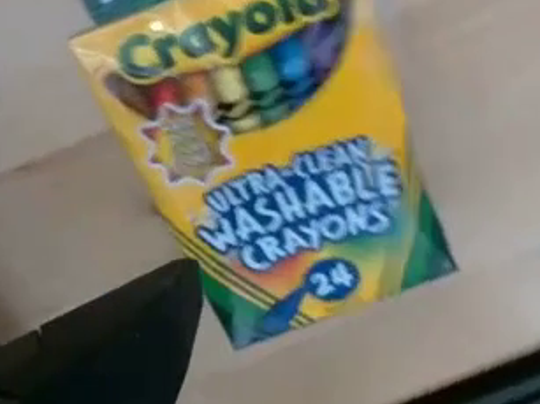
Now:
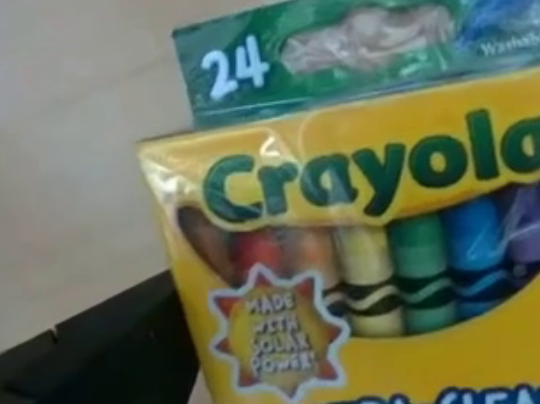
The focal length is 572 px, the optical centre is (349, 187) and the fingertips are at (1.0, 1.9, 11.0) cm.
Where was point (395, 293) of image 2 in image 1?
[252, 103]
